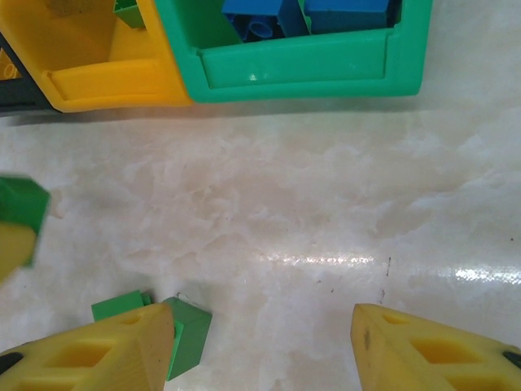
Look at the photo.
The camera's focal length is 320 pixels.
Operator: how much up/down does the arm need to go, in the end effector's frame, to face the yellow-orange bin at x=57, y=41 straight on
In metres, please.
Robot: 0.075 meters up
Operator: In this picture, the blue lego at x=331, y=15 is left of the gripper or right?
Robot: right
Operator: Work out how much the end effector should move sideways and vertically to point at the small blue plastic brick at x=257, y=19. In metres, please.
Robot: 0.002 meters left, then 0.084 meters up
Operator: How far does the hand have to reach forward to get level with the blue lego at x=331, y=15, in metres?
Robot: ~0.113 meters
Operator: gripper to the yellow-orange bin: go left or go right?
Robot: left
Operator: Forward distance along the gripper's pointing direction, fingertips to the yellow-orange bin, in metres?
Robot: ~0.180 meters
